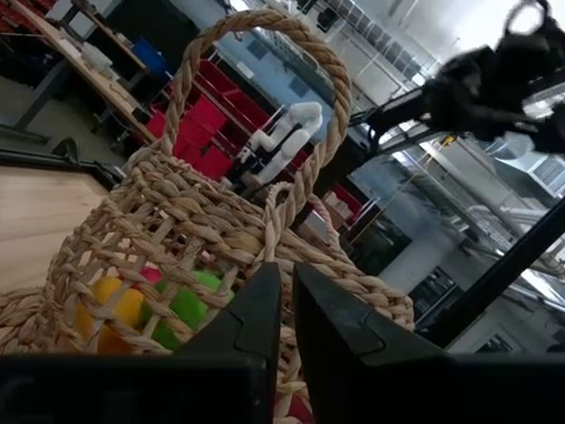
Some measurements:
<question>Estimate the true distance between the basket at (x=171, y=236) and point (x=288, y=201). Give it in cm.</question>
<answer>6.6 cm</answer>
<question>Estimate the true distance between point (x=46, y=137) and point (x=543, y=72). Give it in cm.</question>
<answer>363.7 cm</answer>
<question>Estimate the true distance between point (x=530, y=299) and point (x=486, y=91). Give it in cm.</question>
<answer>497.5 cm</answer>
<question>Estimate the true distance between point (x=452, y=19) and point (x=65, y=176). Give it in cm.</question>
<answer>368.5 cm</answer>
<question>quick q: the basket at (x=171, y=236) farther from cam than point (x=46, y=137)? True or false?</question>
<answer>false</answer>
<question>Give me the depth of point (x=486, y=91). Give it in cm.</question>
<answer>47.9 cm</answer>
